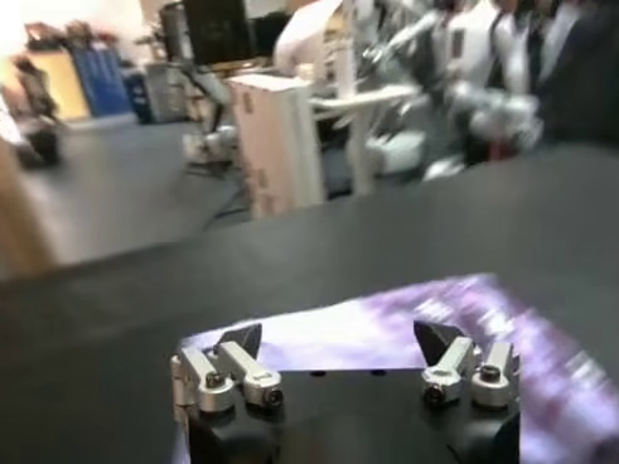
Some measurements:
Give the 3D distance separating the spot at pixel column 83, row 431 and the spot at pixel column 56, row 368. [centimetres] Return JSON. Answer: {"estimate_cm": 12.6}
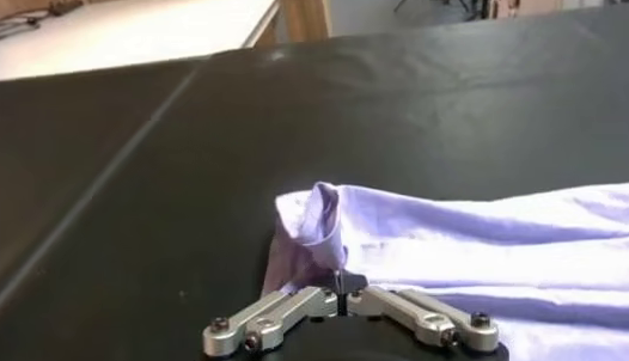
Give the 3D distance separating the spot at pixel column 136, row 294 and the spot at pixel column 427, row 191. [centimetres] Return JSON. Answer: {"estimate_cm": 23.2}
